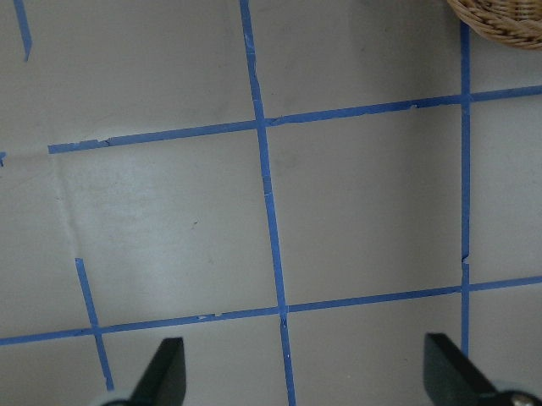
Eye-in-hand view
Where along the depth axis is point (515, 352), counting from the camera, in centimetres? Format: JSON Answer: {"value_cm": 52.8}
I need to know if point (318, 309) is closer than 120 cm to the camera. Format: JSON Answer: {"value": true}
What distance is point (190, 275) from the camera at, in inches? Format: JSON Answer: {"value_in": 19.5}
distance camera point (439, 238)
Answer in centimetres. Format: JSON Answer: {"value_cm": 48.7}
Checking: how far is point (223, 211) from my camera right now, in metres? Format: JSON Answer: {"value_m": 0.476}
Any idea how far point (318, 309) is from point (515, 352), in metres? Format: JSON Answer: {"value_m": 0.275}
